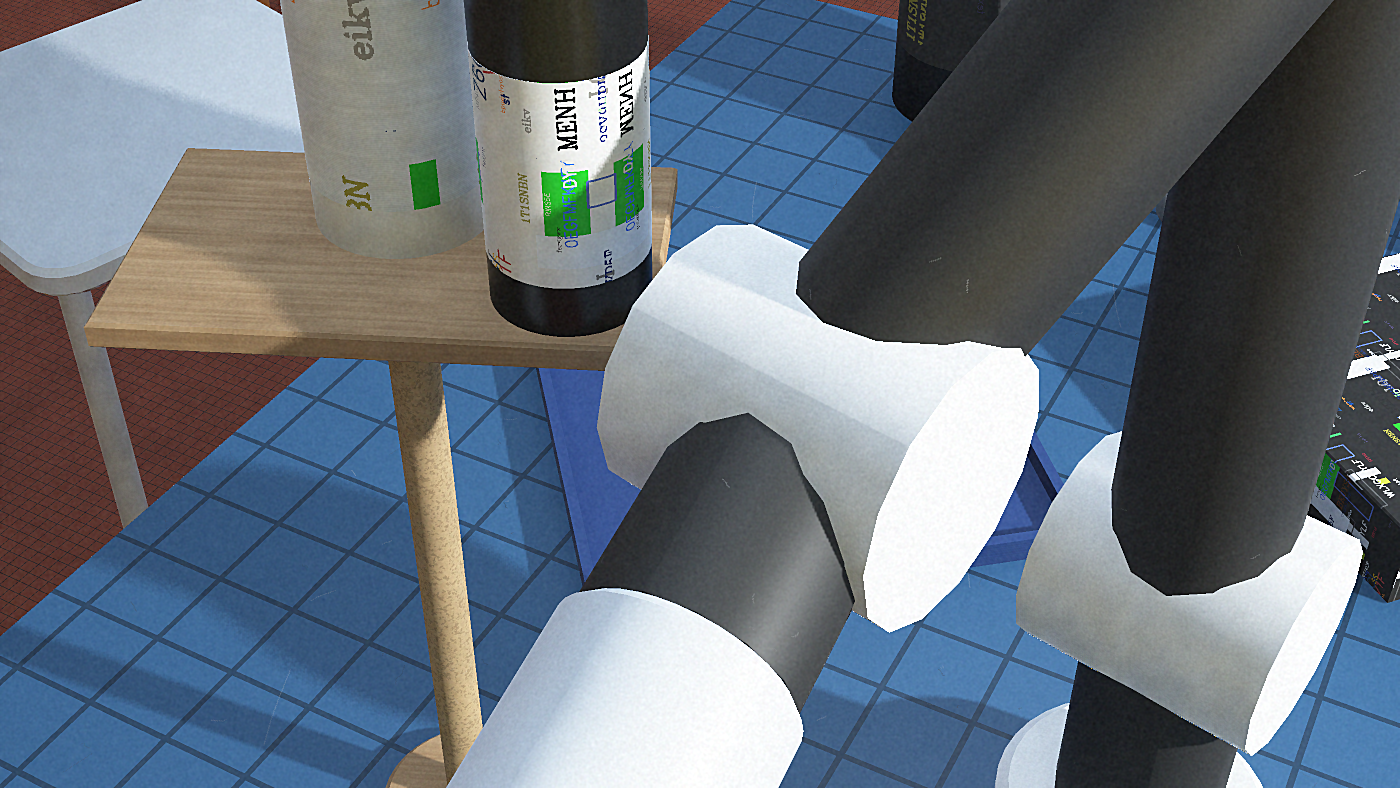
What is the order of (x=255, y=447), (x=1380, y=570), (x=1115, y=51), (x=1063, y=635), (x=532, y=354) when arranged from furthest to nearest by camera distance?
(x=255, y=447) → (x=1380, y=570) → (x=1063, y=635) → (x=532, y=354) → (x=1115, y=51)

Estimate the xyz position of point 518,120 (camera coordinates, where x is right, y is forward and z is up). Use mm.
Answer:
(-42, 402, 63)

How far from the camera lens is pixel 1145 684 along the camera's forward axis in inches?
20.04

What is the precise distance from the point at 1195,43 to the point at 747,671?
156 mm

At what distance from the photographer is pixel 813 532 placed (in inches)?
14.37

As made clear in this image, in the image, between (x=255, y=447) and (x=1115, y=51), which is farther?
(x=255, y=447)

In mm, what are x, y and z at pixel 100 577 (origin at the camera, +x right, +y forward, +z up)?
(-245, 715, -75)

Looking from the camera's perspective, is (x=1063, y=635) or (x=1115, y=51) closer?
(x=1115, y=51)

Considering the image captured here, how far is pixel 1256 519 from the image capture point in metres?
0.470

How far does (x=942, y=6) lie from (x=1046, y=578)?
0.507 m

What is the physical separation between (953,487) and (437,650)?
0.236m

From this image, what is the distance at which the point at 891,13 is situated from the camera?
2.897 meters

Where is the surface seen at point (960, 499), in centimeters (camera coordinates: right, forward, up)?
(5.9, 39.3, -2.4)

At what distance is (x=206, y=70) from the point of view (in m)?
1.795

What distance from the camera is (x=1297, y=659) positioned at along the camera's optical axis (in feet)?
1.653

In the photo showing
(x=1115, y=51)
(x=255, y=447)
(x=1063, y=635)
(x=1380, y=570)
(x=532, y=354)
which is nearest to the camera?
(x=1115, y=51)

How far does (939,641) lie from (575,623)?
1.183 ft

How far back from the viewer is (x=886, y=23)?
1.095m

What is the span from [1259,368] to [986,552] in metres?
0.290

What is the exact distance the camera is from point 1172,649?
1.622 ft

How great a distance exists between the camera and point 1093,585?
0.505m

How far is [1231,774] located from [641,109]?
331 millimetres
